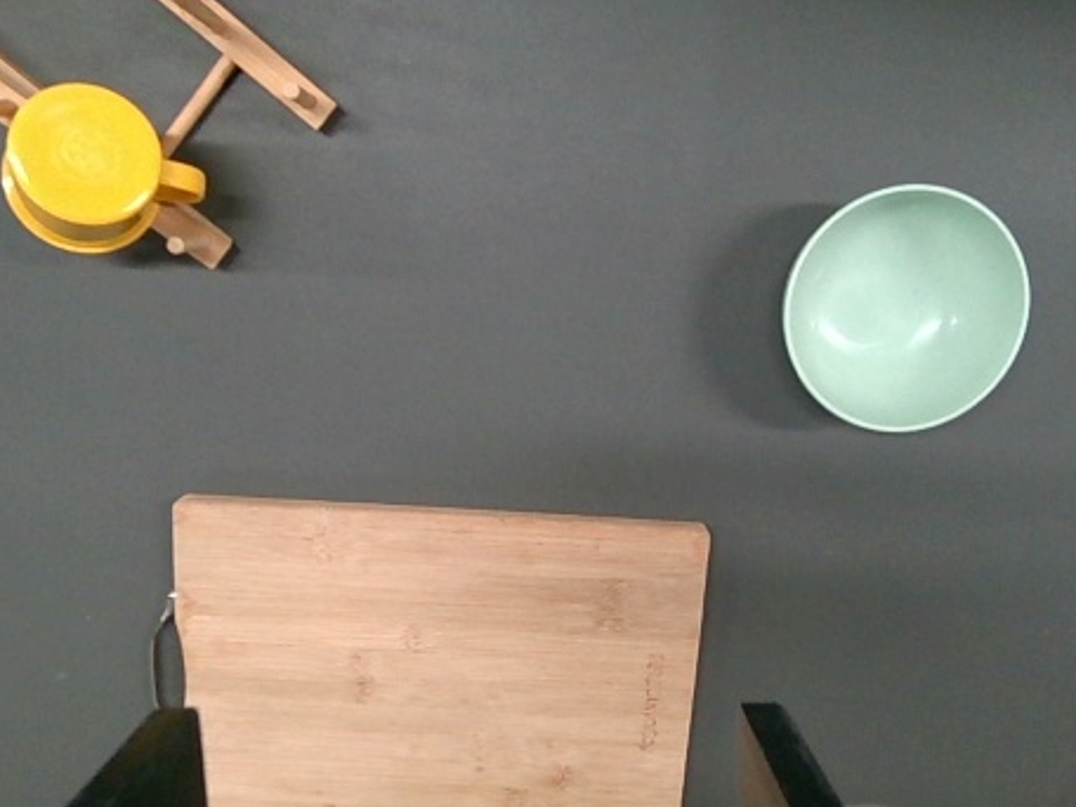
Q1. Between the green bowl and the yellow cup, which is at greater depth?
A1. the green bowl

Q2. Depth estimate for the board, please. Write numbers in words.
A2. fifty-eight centimetres

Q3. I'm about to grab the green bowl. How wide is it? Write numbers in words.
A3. fourteen centimetres

